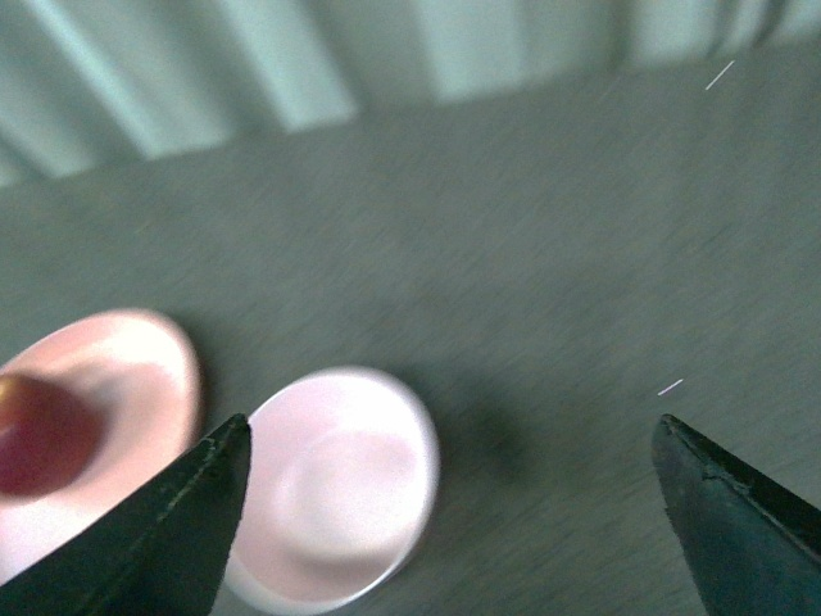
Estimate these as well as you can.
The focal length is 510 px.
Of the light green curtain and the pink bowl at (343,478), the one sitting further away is the light green curtain.
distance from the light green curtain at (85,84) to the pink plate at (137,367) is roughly 35.6 cm
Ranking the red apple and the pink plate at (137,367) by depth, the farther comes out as the pink plate.
